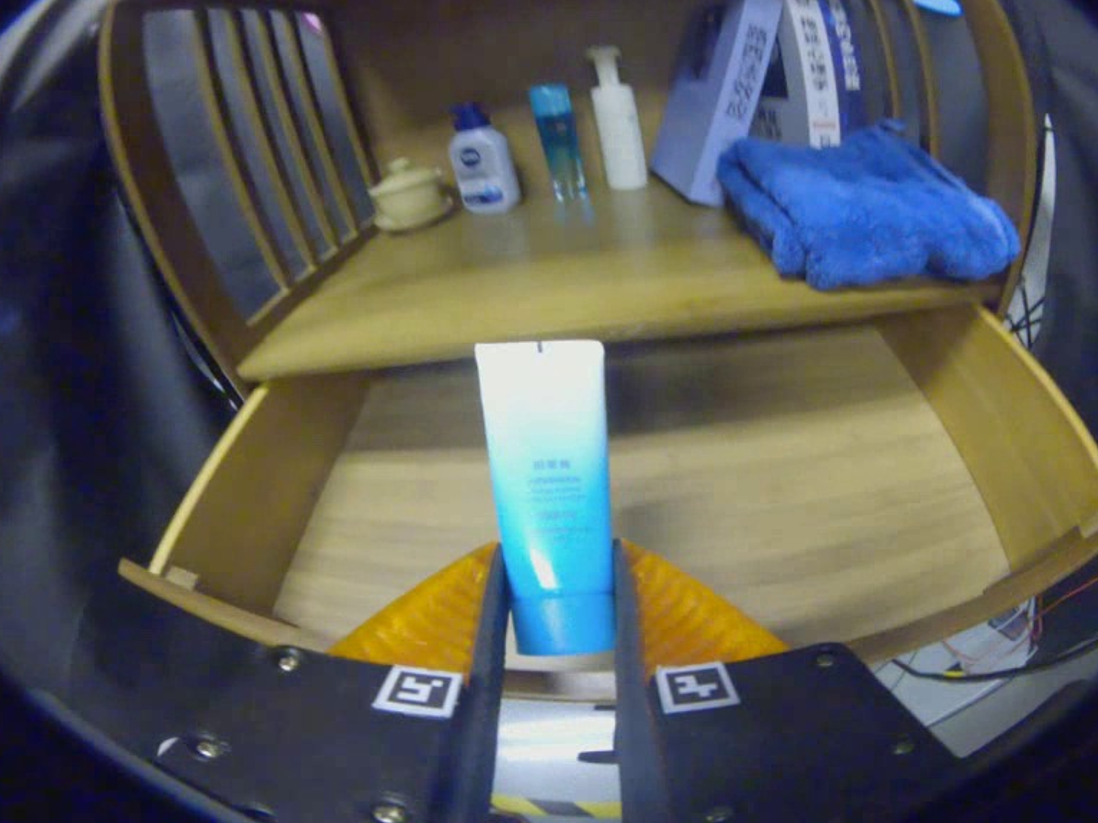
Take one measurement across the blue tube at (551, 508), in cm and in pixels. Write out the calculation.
True size ≈ 3.4 cm
Edge pixels: (493, 512), (611, 505)
Apparent size = √((611 - 493)² + (512 - 505)²) = 118 px
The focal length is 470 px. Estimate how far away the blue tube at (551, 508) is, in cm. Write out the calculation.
Depth = focal length × true size / apparent size = 470 × 3.4 / 118 = 13.5 cm
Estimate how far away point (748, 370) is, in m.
0.36
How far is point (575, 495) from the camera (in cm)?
12.9
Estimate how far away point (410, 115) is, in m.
0.45
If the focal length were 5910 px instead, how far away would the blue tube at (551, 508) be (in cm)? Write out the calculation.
Depth = focal length × true size / apparent size = 5910 × 3.4 / 118 = 170.3 cm
